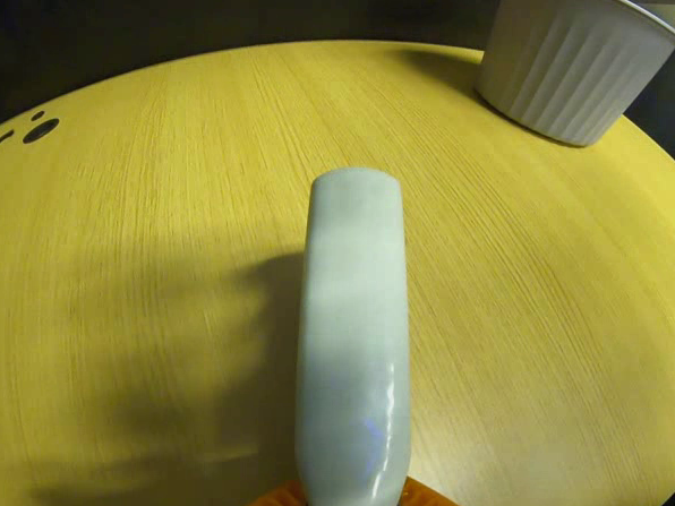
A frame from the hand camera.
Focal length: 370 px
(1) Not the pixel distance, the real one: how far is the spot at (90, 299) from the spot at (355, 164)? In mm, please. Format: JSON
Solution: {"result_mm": 205}
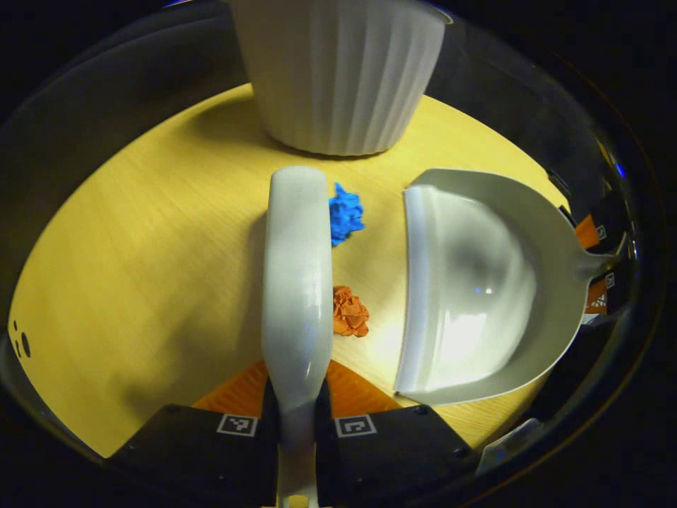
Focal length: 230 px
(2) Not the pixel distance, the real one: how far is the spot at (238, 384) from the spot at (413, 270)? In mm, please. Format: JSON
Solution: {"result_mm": 155}
